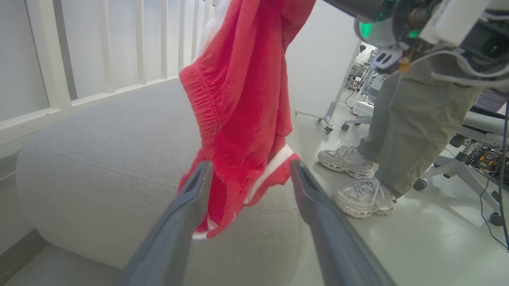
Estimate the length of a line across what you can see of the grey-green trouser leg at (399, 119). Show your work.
Physical size ≈ 28.1 cm
Edge pixels: (374, 105), (445, 146)
Size in the image = sqrt((445 - 374)^2 + (146 - 105)^2) = 82 px
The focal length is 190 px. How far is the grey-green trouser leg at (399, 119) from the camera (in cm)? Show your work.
Depth = focal length * physical size / size in the image = 190 * 28.1 / 82 = 65.1 cm
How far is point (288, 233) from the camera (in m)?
0.32
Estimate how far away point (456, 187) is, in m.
1.24
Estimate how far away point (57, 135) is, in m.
0.33
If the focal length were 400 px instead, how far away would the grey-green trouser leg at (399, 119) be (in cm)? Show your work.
Depth = focal length * physical size / size in the image = 400 * 28.1 / 82 = 137.1 cm
